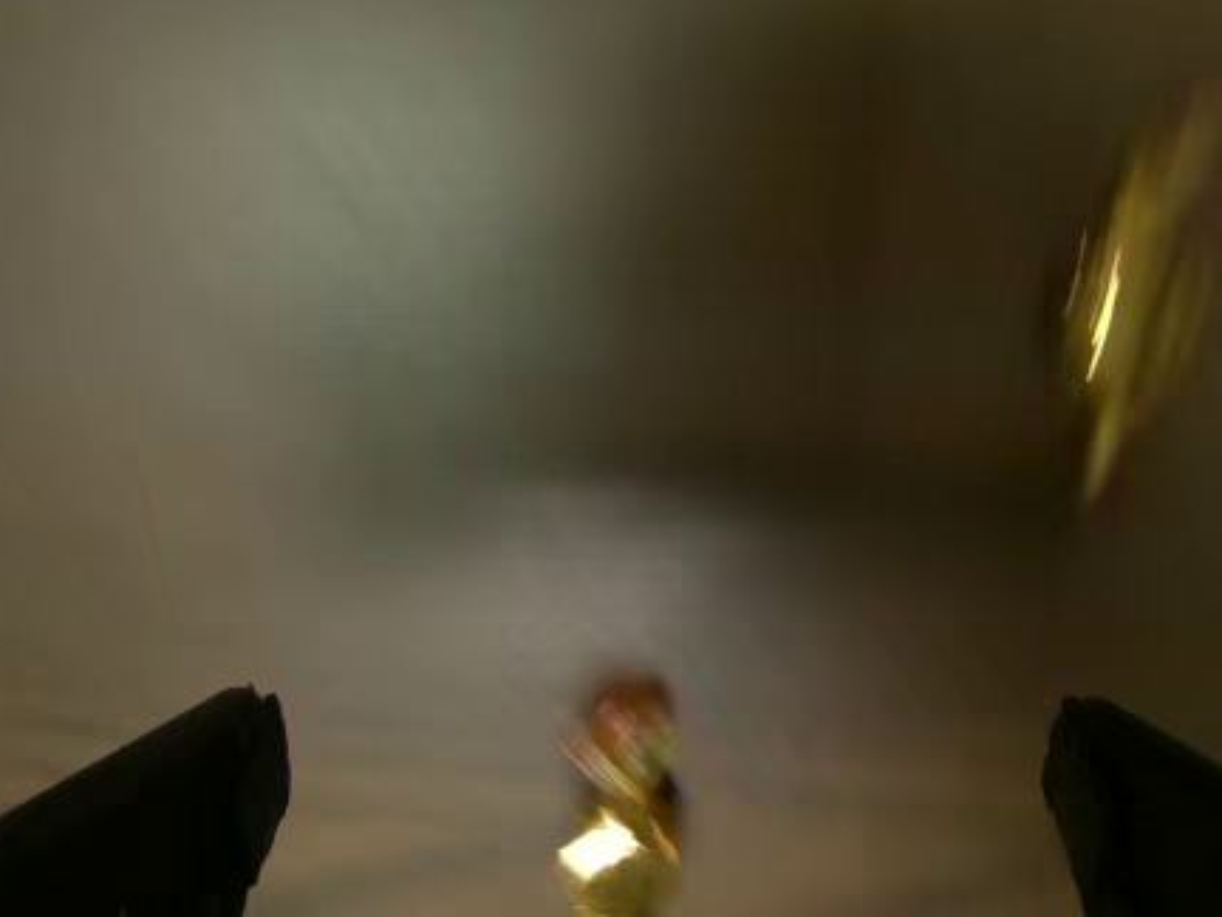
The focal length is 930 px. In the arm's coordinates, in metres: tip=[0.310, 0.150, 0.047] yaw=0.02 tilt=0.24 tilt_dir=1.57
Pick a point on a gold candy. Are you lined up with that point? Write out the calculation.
Gold candy: pixel (620, 802)
Where the gripper would land: (682, 509)
Offset right in the picture ~ -0.010 m
Offset up in the picture ~ -0.058 m
Picture right, in the arm's axes = (cos(yaw), sin(yaw)) = (cos(0.02), sin(0.02)) = (1.000, 0.020)
Picture up, in the arm's axes = (-sin(yaw), cos(yaw)) = (-0.020, 1.000)
Move = offset right * picture right + offset up * picture up = -0.010 * (1.000, 0.020) + (-0.058) * (-0.020, 1.000) = (-0.009, -0.058) m
New position = tip + move = (0.310, 0.150) + (-0.009, -0.058) = (0.301, 0.092) m
Distance to move = sqrt((-0.009)**2 + (-0.058)**2) = 0.059 m
Lined up (within 0.02 m)? 0.059 >= 0.02, so no
